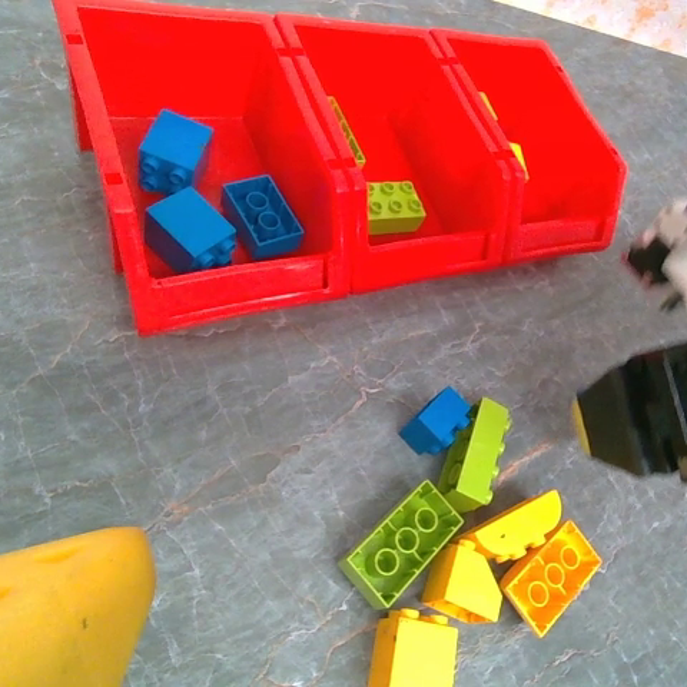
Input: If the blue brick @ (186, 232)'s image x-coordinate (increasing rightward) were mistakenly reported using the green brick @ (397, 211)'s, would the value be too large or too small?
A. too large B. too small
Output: A. too large
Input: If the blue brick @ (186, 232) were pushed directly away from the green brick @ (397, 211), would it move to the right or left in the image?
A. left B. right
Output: A. left
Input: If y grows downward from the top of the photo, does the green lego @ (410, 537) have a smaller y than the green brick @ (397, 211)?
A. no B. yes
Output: A. no
